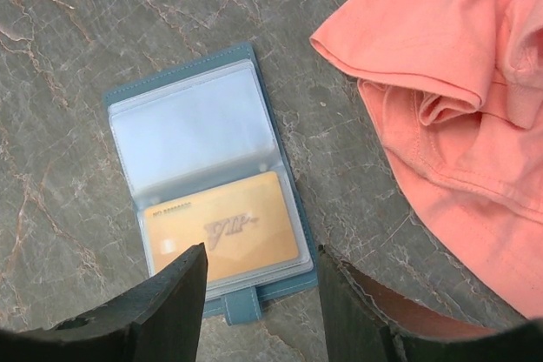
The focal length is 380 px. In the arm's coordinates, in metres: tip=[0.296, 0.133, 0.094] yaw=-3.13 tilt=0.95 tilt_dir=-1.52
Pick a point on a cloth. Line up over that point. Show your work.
Cloth: pixel (498, 78)
Where the gripper would land: (269, 246)
Gap right in the picture ≈ 0.121 m
Gap up in the picture ≈ 0.088 m
Picture right, in the arm's axes = (cos(yaw), sin(yaw)) = (cos(-3.13), sin(-3.13)) = (-1.000, -0.012)
Picture up, in the arm's axes = (-sin(yaw), cos(yaw)) = (0.012, -1.000)
Move = gap right × picture right + gap up × picture up = 0.121 × (-1.000, -0.012) + 0.088 × (0.012, -1.000) = (-0.120, -0.089) m
New position = tip + move = (0.296, 0.133) + (-0.120, -0.089) = (0.176, 0.044) m
Length of the move = √((-0.120)² + (-0.089)²) = 0.149 m
Lined up before the move (within 0.02 m)? 0.149 ≥ 0.02, so no
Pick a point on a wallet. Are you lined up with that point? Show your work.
Wallet: pixel (191, 117)
Where the gripper would land: (269, 246)
Gap right in the picture ≈ -0.047 m
Gap up in the picture ≈ 0.078 m
Picture right, in the arm's axes = (cos(yaw), sin(yaw)) = (cos(-3.13), sin(-3.13)) = (-1.000, -0.012)
Picture up, in the arm's axes = (-sin(yaw), cos(yaw)) = (0.012, -1.000)
Move = gap right × picture right + gap up × picture up = -0.047 × (-1.000, -0.012) + 0.078 × (0.012, -1.000) = (0.048, -0.077) m
New position = tip + move = (0.296, 0.133) + (0.048, -0.077) = (0.344, 0.056) m
Length of the move = √(0.048² + (-0.077)²) = 0.091 m
Lined up (within 0.02 m)? 0.091 ≥ 0.02, so no
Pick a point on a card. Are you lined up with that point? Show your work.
Card: pixel (232, 217)
Where the gripper would land: (269, 246)
Gap right in the picture ≈ -0.022 m
Gap up in the picture ≈ 0.017 m
Picture right, in the arm's axes = (cos(yaw), sin(yaw)) = (cos(-3.13), sin(-3.13)) = (-1.000, -0.012)
Picture up, in the arm's axes = (-sin(yaw), cos(yaw)) = (0.012, -1.000)
Move = gap right × picture right + gap up × picture up = -0.022 × (-1.000, -0.012) + 0.017 × (0.012, -1.000) = (0.022, -0.017) m
New position = tip + move = (0.296, 0.133) + (0.022, -0.017) = (0.318, 0.116) m
Length of the move = √(0.022² + (-0.017)²) = 0.028 m
Lined up (within 0.02 m)? 0.028 ≥ 0.02, so no
